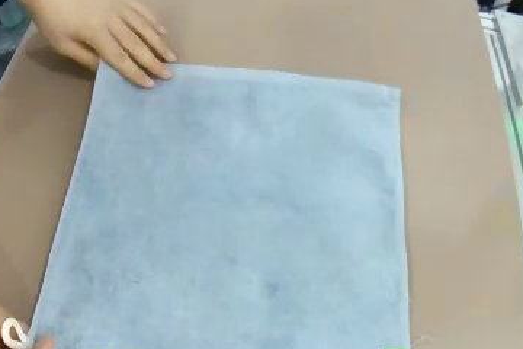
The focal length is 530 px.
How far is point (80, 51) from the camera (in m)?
0.533
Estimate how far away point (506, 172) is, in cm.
53.3
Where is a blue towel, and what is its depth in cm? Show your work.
Pixel: (231, 252)
Endpoints: (61, 217), (404, 242)
Size in the image = sqrt((404 - 61)^2 + (242 - 217)^2) = 344 px
Real size: about 32.9 cm
Depth = focal length * real size / size in the image = 530 * 32.9 / 344 = 50.7 cm
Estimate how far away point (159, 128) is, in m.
0.535
